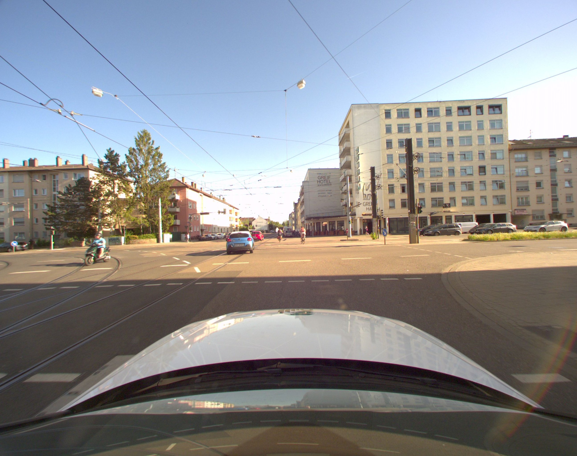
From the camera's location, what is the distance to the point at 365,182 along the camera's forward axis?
134ft

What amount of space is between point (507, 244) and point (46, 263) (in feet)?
90.6

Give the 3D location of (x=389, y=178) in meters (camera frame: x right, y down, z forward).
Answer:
(18.13, -9.02, 40.44)

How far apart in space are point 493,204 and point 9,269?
195 ft

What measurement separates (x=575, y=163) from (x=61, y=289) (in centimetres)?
6995

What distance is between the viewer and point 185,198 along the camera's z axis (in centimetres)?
4818

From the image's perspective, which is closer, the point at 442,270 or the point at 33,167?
the point at 442,270

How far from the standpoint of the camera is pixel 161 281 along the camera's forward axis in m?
6.55

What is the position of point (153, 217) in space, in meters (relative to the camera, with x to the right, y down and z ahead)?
(-25.73, -1.66, 39.88)

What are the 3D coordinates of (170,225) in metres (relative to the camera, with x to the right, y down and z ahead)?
(-27.15, -0.34, 48.18)

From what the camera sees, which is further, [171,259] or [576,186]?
[576,186]

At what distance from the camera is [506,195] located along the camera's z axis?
132 feet

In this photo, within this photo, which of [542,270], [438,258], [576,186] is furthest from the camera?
[576,186]

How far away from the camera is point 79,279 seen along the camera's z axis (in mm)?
7198

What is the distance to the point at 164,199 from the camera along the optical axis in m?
39.4

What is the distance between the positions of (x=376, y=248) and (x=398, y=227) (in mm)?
30248

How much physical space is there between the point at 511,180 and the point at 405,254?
4626 centimetres

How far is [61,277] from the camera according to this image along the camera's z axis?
309 inches

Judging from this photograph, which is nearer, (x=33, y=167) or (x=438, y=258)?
(x=438, y=258)

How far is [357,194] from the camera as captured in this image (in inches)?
1601

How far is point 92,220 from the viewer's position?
1348 inches

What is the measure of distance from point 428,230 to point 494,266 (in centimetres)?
2442

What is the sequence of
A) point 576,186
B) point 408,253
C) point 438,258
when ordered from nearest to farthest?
point 438,258 → point 408,253 → point 576,186
